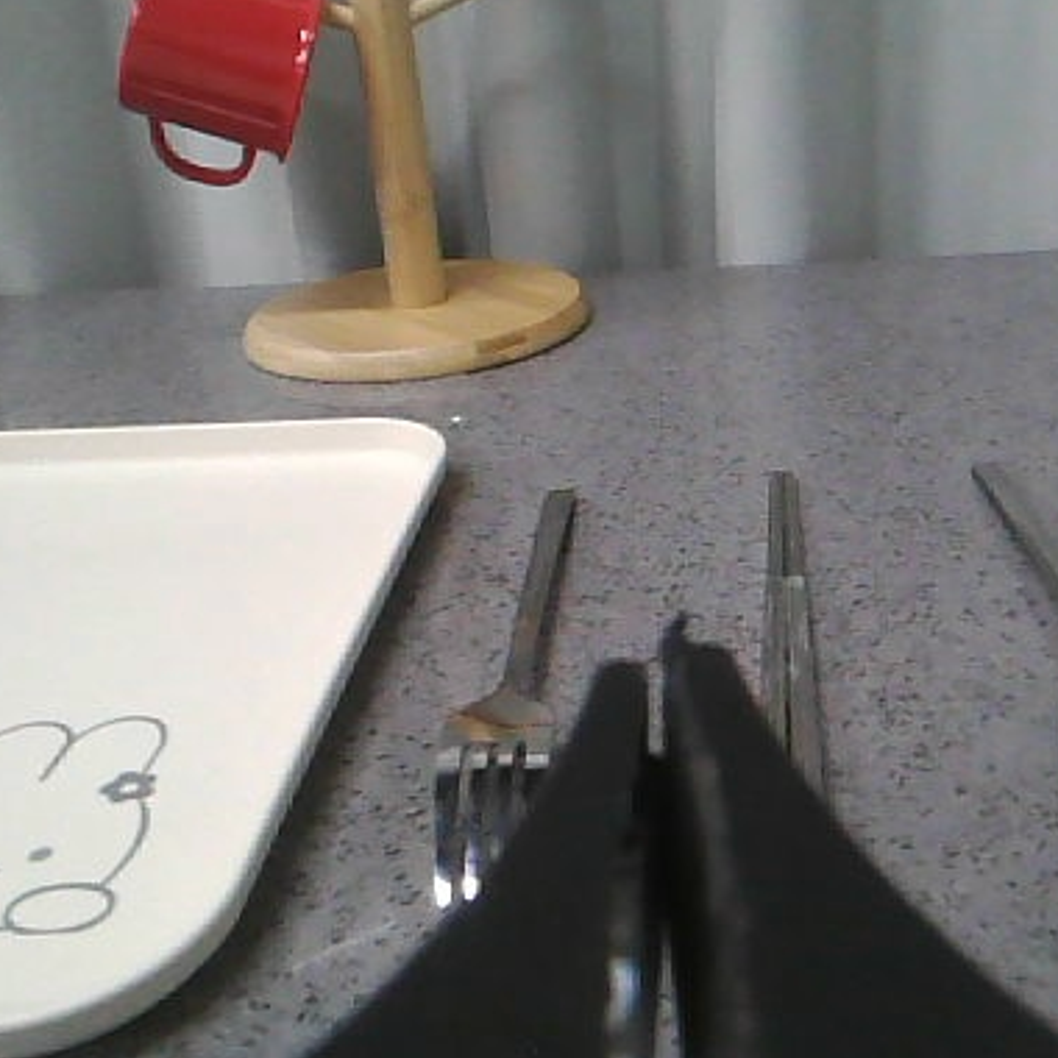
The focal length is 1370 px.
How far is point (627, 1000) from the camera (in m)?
0.07
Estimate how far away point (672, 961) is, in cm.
9.4
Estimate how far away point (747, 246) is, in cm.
67.7
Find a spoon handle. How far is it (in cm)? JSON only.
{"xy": [998, 483], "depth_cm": 41.2}
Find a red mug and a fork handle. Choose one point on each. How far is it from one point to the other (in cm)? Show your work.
Red mug: pixel (218, 43), depth ~ 52.0 cm
Fork handle: pixel (558, 508), depth ~ 41.9 cm
Offset across the image ~ 21.4 cm
Depth offset = 52.0 - 41.9 = 10.1 cm
Total distance = sqrt(offset across the image**2 + depth offset**2) = sqrt(21.4**2 + 10.1**2) = 23.7 cm
